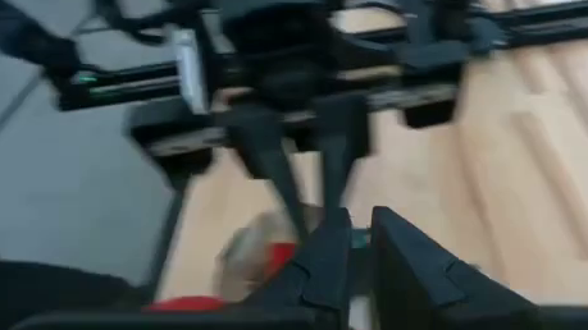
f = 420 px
Q1. Camera-to-point at <563, 63> range?
A1. 0.524 m

Q2. i need the depth for the point at <461, 21>
A2. 0.549 m

Q3. Of the two, the point at <17, 27> and the point at <551, 119>, which is closest to the camera?
A3. The point at <551, 119>

